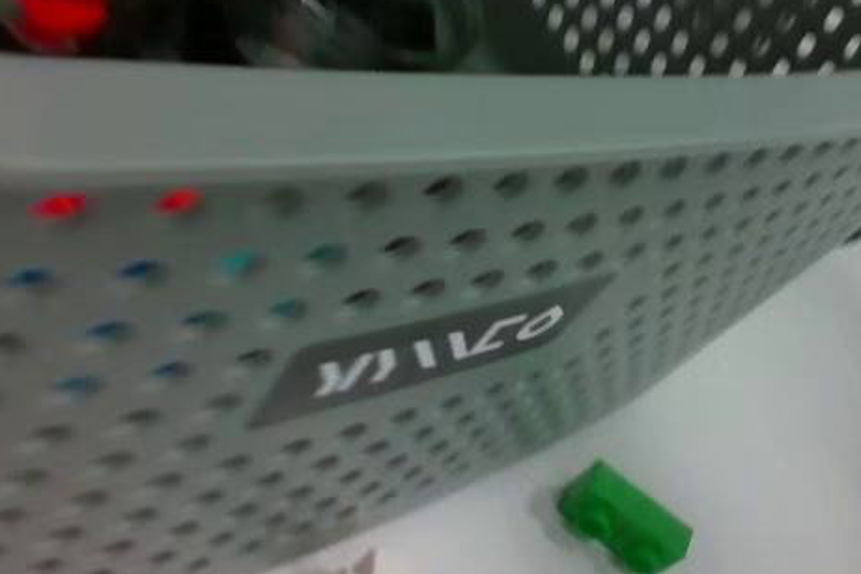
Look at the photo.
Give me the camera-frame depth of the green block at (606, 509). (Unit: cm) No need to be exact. Looks like 29 cm.
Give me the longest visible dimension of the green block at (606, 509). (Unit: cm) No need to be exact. It comes to about 3 cm.
